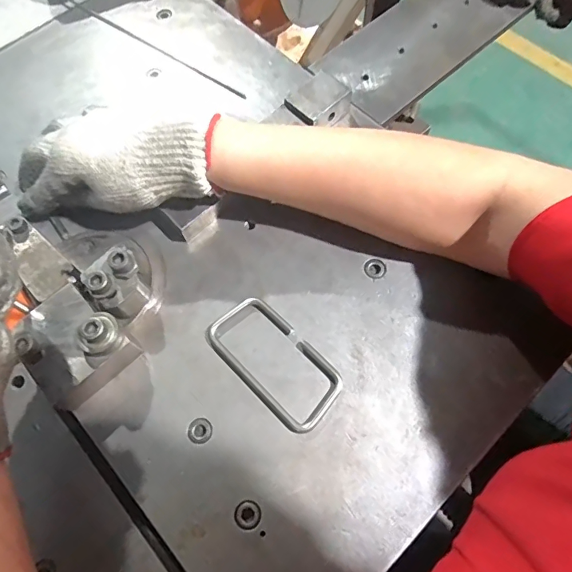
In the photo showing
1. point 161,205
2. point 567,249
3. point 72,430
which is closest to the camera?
point 567,249

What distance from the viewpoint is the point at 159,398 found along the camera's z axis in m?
0.318

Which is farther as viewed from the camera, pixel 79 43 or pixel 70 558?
pixel 79 43

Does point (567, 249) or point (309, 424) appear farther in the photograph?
point (309, 424)

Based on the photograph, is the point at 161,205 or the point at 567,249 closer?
the point at 567,249

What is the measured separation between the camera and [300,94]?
0.389 metres

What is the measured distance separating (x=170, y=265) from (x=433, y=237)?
207 mm

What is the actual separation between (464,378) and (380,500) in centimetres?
10.3

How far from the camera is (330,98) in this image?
0.387 metres

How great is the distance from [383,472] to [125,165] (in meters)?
0.280

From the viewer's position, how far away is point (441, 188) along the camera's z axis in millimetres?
296

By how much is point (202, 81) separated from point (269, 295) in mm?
245

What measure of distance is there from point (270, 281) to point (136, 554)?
0.207 metres

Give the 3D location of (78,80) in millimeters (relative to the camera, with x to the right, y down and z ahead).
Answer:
(-209, -207, 439)

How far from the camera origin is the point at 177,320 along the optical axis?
0.340m

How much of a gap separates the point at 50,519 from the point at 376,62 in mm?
478

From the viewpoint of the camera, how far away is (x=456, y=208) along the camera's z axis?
0.978ft

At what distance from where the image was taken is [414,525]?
0.281m

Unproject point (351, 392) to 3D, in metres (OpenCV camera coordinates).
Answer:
(0.047, 0.076, 0.314)

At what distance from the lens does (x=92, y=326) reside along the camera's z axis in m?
0.293

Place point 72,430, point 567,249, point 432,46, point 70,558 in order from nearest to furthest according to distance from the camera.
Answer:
1. point 567,249
2. point 70,558
3. point 72,430
4. point 432,46

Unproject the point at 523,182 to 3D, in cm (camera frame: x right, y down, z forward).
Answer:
(15.4, -6.7, 28.3)

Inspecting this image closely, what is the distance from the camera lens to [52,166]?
1.060 feet
